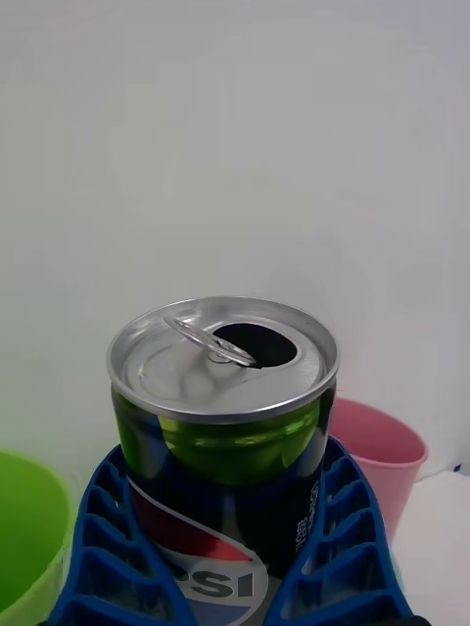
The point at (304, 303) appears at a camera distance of 47.4 centimetres.
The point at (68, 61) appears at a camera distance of 28.5 centimetres.
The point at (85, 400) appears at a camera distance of 35.9 centimetres.
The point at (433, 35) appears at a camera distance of 46.3 centimetres.
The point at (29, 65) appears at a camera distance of 27.5 centimetres.
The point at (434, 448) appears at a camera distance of 76.2 centimetres.
